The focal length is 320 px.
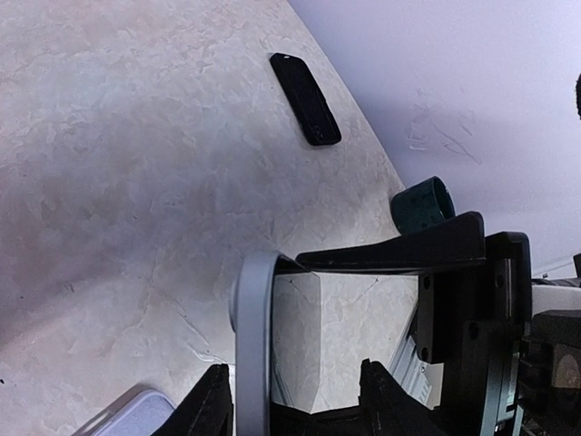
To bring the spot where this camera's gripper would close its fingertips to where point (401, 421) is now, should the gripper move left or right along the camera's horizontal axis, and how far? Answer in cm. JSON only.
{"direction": "right", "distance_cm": 2.3}

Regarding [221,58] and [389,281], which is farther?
[389,281]

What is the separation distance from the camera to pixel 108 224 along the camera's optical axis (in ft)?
0.688

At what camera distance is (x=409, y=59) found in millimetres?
546

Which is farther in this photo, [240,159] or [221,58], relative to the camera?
[221,58]

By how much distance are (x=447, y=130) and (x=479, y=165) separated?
98 millimetres

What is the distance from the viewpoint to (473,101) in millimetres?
515

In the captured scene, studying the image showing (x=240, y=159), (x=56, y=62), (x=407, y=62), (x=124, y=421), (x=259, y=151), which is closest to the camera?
(x=124, y=421)

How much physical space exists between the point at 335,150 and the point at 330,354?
28.1 cm

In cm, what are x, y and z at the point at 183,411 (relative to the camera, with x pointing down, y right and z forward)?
(4.7, -2.6, 6.5)

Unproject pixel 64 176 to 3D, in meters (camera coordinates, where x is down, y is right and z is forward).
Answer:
(-0.031, -0.167, 0.193)

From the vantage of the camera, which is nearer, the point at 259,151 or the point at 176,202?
the point at 176,202

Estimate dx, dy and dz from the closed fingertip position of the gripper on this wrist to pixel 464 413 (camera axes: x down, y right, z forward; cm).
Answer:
(3.6, 7.6, 1.6)

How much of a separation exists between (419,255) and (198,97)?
0.279 metres

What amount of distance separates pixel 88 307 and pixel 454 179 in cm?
65.4

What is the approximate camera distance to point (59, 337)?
16.0 centimetres

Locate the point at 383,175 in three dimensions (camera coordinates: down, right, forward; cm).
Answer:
(-7.5, 16.2, 54.6)

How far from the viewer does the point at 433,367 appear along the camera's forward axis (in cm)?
46.4

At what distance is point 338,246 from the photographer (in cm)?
38.9

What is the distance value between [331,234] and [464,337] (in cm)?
26.6

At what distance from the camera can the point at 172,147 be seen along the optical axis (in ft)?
0.886

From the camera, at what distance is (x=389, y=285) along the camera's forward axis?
0.446 meters

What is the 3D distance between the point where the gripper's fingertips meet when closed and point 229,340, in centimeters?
17.1

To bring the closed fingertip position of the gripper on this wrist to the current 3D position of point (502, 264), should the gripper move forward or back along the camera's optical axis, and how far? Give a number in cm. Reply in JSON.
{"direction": "forward", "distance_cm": 2.2}

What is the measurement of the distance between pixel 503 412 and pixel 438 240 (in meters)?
0.083

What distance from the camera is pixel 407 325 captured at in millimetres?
449

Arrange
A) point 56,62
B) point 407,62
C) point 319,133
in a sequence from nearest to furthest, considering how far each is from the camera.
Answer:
point 56,62 < point 319,133 < point 407,62
